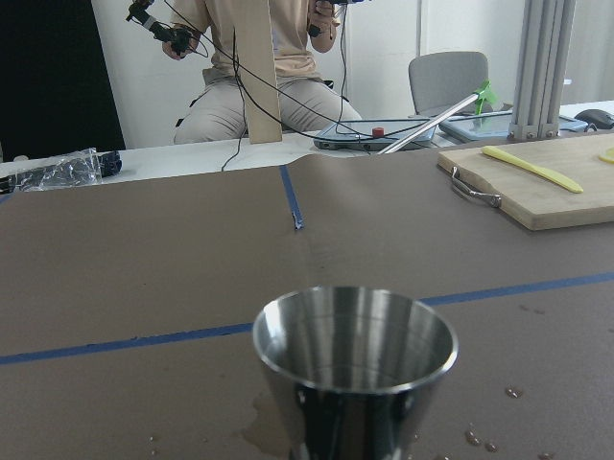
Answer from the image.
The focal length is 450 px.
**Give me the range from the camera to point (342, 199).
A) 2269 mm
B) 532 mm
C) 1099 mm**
B

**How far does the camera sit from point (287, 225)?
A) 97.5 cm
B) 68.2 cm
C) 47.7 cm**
C

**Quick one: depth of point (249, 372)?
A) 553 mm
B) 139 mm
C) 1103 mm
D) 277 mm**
D

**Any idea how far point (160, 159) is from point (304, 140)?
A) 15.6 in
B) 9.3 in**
A

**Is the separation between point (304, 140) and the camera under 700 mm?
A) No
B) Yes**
A

